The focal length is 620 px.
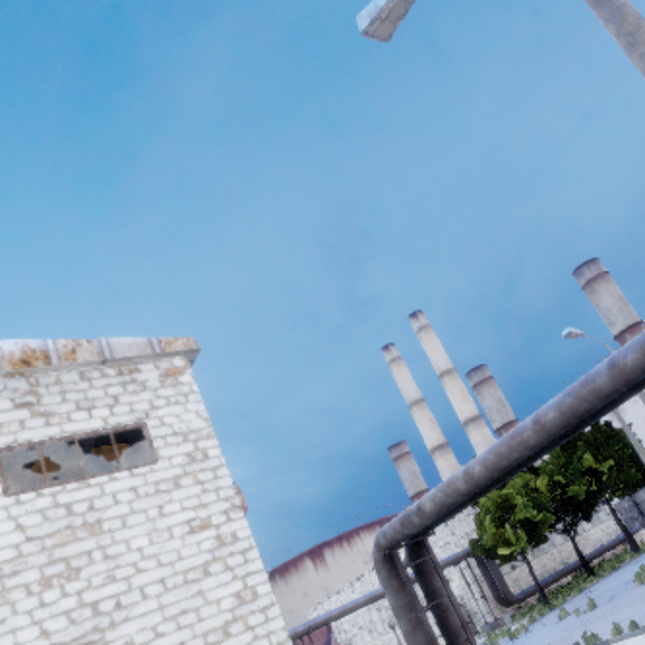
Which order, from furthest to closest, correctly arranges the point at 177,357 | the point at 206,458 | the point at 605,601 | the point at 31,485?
the point at 605,601, the point at 31,485, the point at 177,357, the point at 206,458

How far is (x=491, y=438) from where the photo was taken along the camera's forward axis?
6493cm

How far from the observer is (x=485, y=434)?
65045 millimetres

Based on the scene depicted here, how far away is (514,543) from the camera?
35.0 meters

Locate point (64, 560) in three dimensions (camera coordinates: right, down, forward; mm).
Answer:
(-4722, 4535, 12165)

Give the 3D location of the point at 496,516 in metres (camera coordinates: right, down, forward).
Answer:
(11.17, 12.41, 37.43)

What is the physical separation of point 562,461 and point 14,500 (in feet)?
120

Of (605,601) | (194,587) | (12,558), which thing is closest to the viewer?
(12,558)

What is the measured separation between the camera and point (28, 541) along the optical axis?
12156mm

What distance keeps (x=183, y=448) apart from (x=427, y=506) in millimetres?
5645

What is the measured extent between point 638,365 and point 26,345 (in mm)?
12198

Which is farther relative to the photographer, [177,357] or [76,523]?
[177,357]

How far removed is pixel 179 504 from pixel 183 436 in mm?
1624

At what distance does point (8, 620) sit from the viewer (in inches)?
444

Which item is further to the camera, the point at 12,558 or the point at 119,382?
the point at 119,382

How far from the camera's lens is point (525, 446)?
1069 centimetres

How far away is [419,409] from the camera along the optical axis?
2893 inches

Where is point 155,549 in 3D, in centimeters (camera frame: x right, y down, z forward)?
(-327, 465, 1288)

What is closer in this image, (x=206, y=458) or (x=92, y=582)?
(x=92, y=582)

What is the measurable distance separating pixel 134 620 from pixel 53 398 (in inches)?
196

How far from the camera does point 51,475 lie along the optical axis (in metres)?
17.6

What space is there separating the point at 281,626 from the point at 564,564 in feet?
130

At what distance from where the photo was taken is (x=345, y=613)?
3415 centimetres
